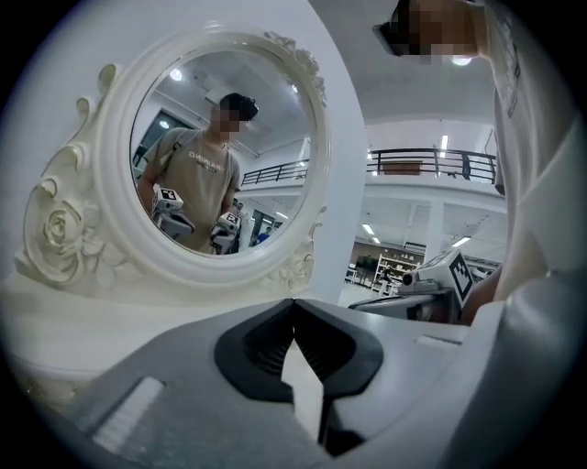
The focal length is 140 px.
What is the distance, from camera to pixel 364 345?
0.043 meters

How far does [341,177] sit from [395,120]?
4.154 m

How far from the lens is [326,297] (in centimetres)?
72.7

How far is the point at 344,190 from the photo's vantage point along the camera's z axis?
67.3 centimetres

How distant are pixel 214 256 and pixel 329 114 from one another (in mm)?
629

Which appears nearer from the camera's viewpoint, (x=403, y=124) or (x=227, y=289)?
(x=227, y=289)

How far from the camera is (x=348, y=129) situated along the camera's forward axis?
0.629 m

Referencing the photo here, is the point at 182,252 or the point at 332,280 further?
the point at 332,280

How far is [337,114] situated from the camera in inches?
19.67

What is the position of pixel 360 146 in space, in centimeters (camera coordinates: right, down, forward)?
(47.9, -61.3, 84.1)

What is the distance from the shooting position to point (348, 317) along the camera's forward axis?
0.072 m

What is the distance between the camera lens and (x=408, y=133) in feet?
8.289

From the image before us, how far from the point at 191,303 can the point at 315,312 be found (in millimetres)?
247

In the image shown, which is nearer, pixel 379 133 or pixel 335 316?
pixel 335 316

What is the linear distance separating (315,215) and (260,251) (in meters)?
0.211

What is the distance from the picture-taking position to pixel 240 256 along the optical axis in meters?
0.280

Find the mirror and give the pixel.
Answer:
(220,157)

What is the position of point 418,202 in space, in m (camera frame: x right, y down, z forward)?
(2.516, -0.584, 2.209)
